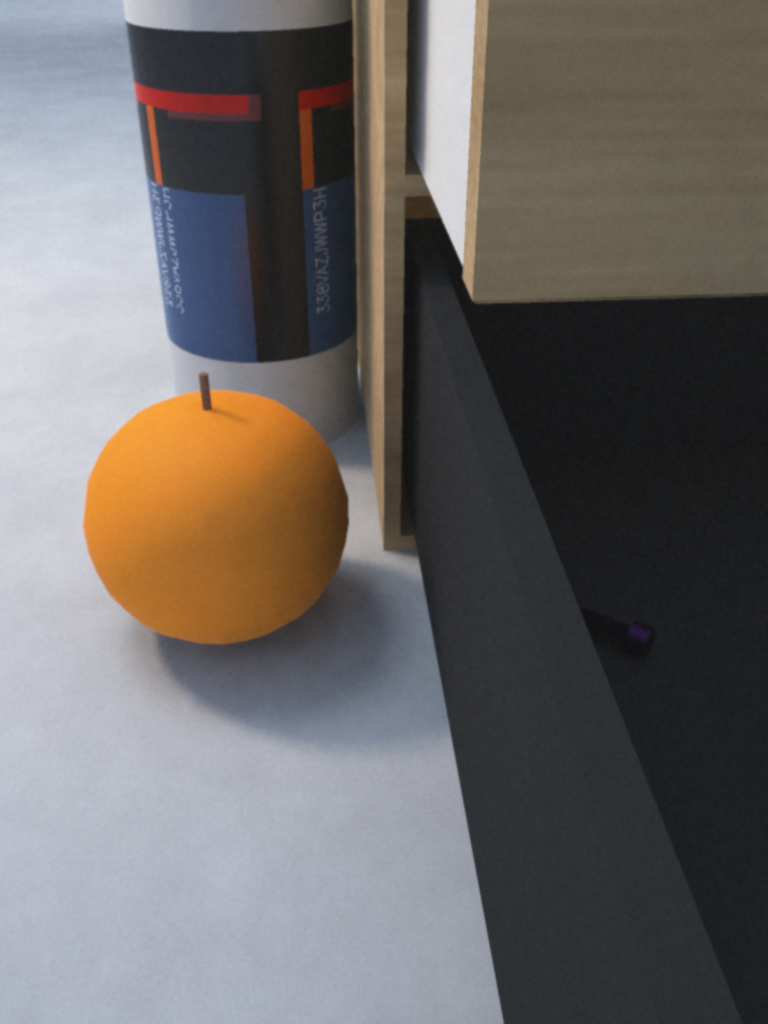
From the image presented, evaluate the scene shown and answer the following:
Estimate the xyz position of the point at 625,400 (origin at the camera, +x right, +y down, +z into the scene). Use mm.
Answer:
(89, -41, 352)

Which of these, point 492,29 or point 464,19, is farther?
point 464,19

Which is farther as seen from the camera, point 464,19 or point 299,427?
point 299,427

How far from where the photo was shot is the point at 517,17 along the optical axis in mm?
147

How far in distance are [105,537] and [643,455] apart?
0.204 metres

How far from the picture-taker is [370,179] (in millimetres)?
309

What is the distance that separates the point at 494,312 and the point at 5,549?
7.28 inches

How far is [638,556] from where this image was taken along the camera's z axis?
0.997 feet

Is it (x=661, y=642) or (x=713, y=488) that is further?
(x=713, y=488)

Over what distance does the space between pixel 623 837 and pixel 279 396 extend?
27.1 centimetres

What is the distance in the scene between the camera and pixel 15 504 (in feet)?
1.130

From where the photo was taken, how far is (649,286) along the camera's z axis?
17.3cm

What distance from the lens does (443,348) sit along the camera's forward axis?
228mm

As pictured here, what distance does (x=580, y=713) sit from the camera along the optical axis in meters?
0.127

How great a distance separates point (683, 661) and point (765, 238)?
0.130m

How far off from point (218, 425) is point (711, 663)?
0.488 feet

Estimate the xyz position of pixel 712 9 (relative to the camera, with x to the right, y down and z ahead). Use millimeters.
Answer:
(51, -78, 149)

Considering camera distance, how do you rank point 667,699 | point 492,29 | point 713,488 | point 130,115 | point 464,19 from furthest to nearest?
point 130,115
point 713,488
point 667,699
point 464,19
point 492,29

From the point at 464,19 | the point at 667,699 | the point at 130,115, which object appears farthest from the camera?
the point at 130,115

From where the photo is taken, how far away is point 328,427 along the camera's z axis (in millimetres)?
379

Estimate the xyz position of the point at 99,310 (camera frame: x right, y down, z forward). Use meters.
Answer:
(-0.150, -0.106, 0.502)

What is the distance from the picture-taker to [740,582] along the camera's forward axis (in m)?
0.292

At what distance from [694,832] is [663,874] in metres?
0.120
